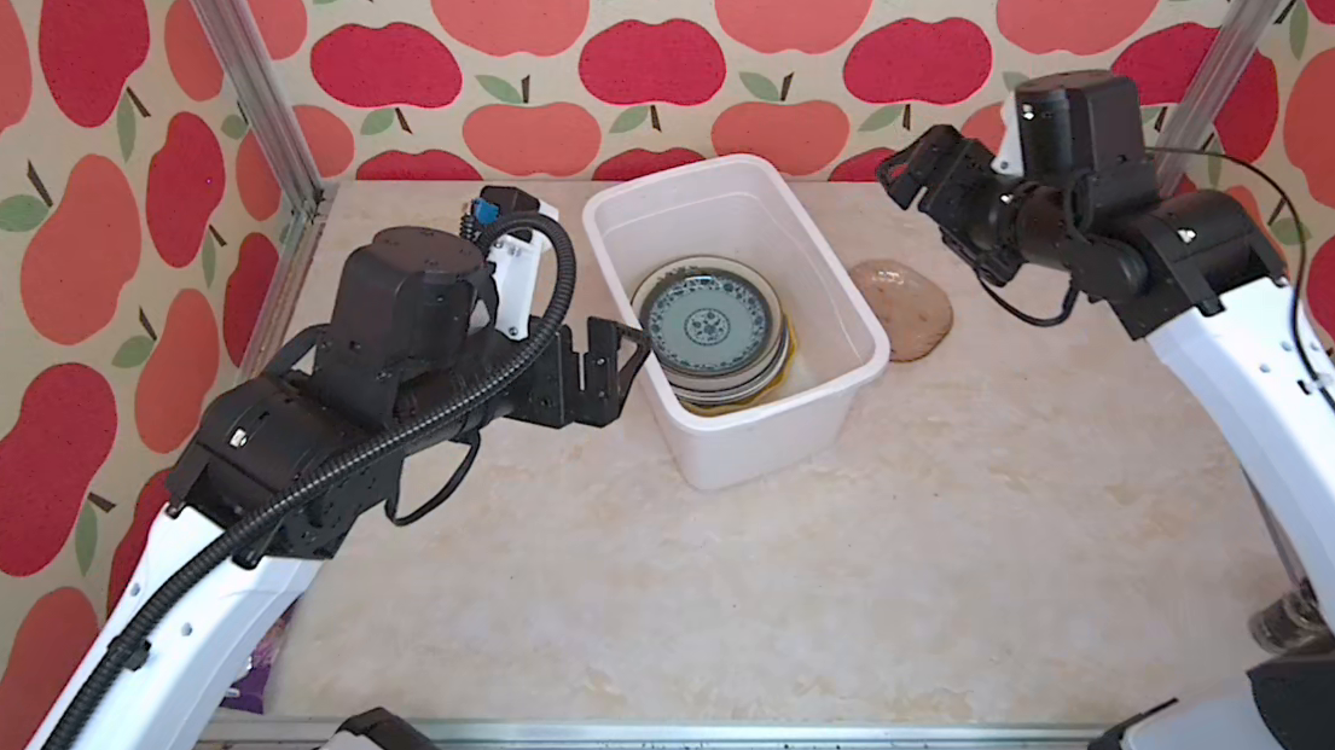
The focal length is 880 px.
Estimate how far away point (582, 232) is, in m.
0.955
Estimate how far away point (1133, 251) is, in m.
0.485
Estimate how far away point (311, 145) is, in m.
1.219
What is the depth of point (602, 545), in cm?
91.9
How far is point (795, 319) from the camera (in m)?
1.056
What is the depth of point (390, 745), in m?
0.659
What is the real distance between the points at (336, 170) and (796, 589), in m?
0.847
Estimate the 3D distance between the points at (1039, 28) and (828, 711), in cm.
81.6
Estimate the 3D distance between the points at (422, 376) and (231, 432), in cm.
10.0
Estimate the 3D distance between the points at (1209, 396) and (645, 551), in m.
0.587
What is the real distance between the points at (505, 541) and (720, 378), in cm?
28.4
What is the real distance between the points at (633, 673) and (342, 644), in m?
0.283
